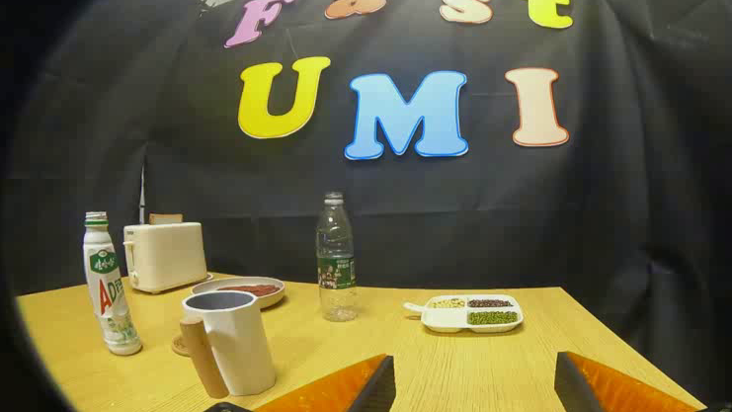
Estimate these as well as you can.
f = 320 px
The white divided tray @ <473, 313> is at a depth of 0.420m.
In camera coordinates, the white cup @ <232, 341> has a depth of 0.260m.
The estimated distance from the white divided tray @ <473, 313> to the white cup @ <232, 341> is 0.328m.
The spot at <584, 71> appears at a camera distance of 0.752m.
The spot at <619, 232> has a depth from the camera of 0.677m.
